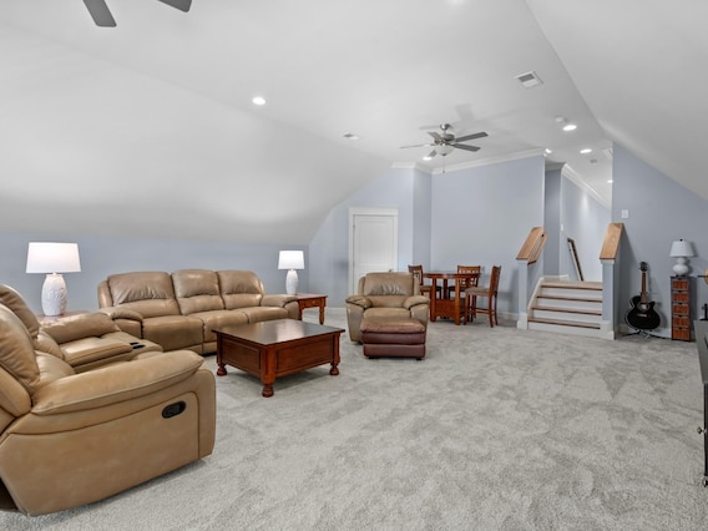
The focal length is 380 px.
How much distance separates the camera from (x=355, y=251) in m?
7.36

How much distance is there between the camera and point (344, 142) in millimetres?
5951

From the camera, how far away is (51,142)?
3702mm

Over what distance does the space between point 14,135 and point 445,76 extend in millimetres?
4181

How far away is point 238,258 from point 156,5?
4205mm

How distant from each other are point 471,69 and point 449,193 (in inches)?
159

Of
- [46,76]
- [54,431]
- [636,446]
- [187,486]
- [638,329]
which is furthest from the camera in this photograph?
[638,329]

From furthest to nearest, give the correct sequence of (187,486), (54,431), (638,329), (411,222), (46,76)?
(411,222)
(638,329)
(46,76)
(187,486)
(54,431)

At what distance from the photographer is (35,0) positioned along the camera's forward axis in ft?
8.53

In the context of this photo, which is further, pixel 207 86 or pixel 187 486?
pixel 207 86

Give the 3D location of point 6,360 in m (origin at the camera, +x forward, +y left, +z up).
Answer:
(1.39, 1.29, -0.36)

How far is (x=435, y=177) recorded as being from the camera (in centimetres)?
780

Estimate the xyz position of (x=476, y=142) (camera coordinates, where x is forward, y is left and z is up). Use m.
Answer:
(6.16, -2.00, 2.00)

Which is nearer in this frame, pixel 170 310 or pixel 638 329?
pixel 170 310

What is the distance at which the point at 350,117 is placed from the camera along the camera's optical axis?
4933 millimetres

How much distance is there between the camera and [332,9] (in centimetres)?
278

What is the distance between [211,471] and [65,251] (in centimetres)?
302

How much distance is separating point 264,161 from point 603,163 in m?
6.50

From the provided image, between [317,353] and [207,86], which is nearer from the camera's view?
[317,353]

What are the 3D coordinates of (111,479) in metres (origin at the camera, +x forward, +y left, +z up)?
(1.61, 1.05, -0.92)

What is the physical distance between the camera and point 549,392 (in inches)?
122

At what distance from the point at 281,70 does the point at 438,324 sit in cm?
442

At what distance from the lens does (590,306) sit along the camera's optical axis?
5.97 meters
